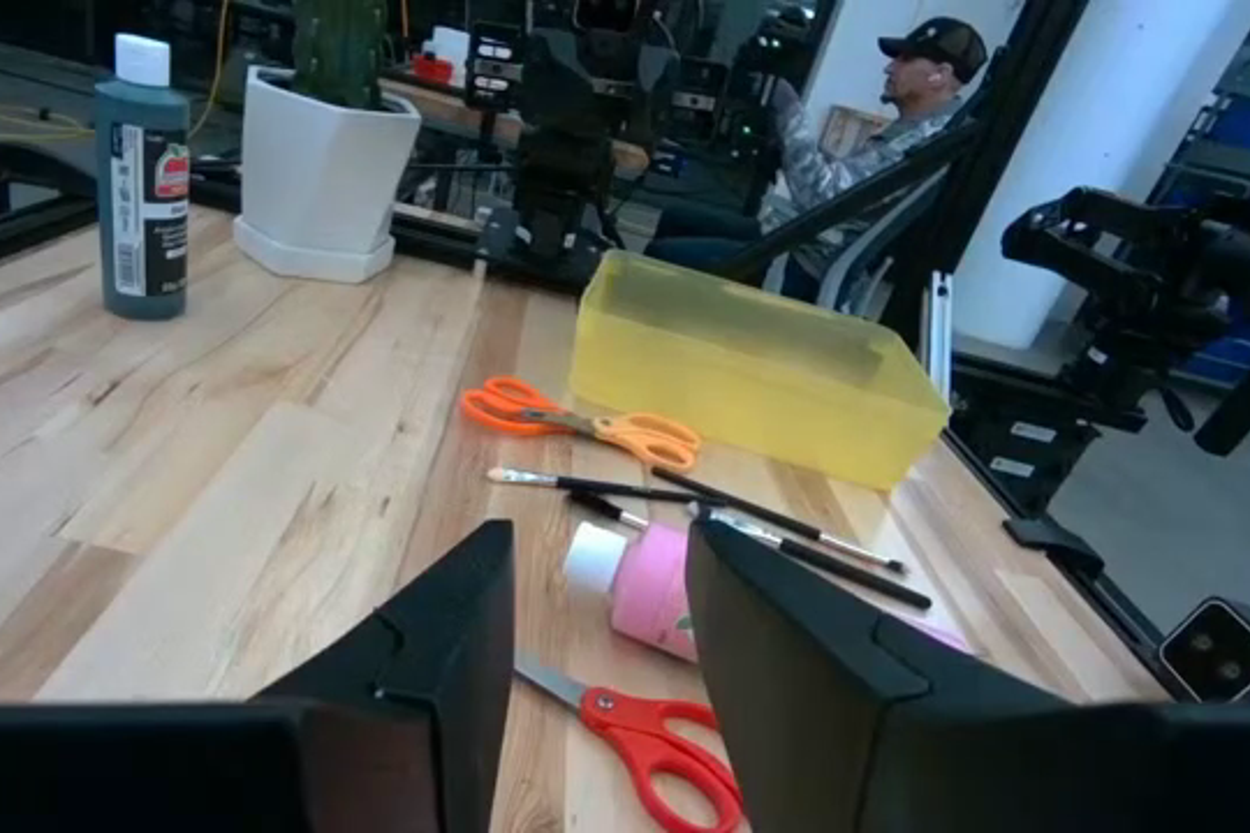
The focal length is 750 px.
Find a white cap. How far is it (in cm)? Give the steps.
Location: (598, 547)
Opposite edges: (583, 587), (604, 531)
Size in the image = √((604 - 583)² + (587 - 531)²) = 60 px
Physical size ≈ 2.6 cm
Depth = focal length × physical size / size in the image = 750 × 2.6 / 60 = 32.5 cm
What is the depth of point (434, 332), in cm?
57.5
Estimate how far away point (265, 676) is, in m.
0.27
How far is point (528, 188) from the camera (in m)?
0.70
